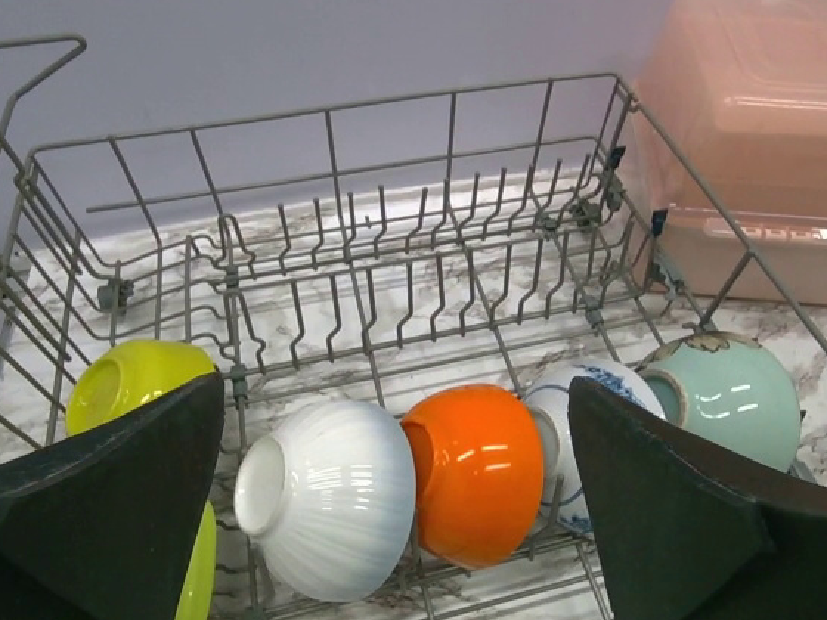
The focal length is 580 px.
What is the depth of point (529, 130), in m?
0.61
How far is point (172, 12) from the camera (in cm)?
45.2
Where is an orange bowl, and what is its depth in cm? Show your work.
Location: (470, 434)
Edges: (464, 387), (491, 564)
Span in the image = sqrt((491 - 464)**2 + (564 - 387)**2) = 179 px
Physical span ~ 10.5 cm
Depth = focal length * physical span / span in the image = 580 * 10.5 / 179 = 34.0 cm
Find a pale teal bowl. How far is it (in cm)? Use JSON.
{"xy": [719, 384], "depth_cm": 35.4}
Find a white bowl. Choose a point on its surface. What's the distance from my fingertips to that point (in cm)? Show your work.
Where the fingertips would meet: at (395, 390), depth ~ 14.9 cm
White bowl: at (325, 486), depth ~ 30.3 cm
Ahead = object depth - fingertip depth = 30.3 - 14.9 = 15.4 cm
Right of the fingertips ~ -4.3 cm
Down from the fingertips ~ 7.0 cm
Straight-line distance = sqrt(ahead**2 + right**2 + down**2) = sqrt(15.4**2 + (-4.3)**2 + 7.0**2) = 17.5 cm
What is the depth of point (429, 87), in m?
0.55
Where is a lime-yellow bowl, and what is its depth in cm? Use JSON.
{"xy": [139, 369], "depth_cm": 37.0}
